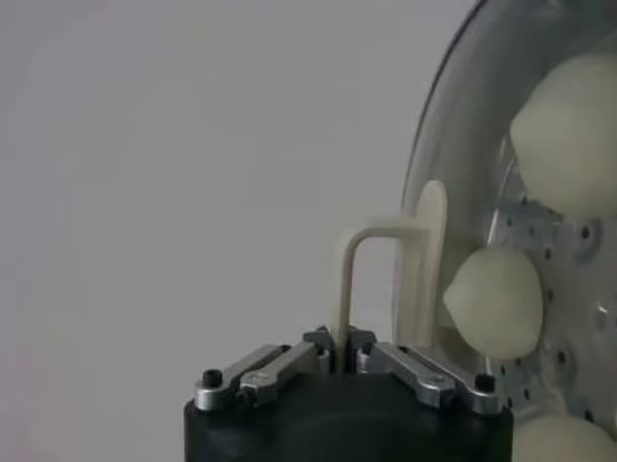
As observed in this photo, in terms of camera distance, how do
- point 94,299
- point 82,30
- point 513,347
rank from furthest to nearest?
point 94,299
point 82,30
point 513,347

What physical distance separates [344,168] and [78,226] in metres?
0.319

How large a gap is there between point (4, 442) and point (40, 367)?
0.370 feet

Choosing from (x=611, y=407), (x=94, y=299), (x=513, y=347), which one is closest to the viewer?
(x=611, y=407)

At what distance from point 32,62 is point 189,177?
20.8 cm

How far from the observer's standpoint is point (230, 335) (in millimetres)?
519

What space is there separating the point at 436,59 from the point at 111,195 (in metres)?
0.408

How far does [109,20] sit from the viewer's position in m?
0.457

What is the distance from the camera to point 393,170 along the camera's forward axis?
49.5 cm

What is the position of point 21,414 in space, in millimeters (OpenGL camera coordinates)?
(-360, -231, -525)

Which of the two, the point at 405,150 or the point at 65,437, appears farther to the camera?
the point at 65,437

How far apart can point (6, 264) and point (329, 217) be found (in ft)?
1.264

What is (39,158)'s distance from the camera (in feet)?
1.560

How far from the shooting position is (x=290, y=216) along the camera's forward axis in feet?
1.633

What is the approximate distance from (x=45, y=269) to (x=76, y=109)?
190mm

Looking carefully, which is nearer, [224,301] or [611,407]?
[611,407]

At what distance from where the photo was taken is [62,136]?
47.3 cm

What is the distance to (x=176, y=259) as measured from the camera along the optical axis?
1.634 feet

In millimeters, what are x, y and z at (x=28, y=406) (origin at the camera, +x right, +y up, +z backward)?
(-351, -220, -524)

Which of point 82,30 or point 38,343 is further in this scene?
point 38,343

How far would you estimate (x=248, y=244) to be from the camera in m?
0.499

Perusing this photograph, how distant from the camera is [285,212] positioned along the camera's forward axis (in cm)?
49.7

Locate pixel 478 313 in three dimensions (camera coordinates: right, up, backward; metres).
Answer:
(0.100, -0.048, -0.239)
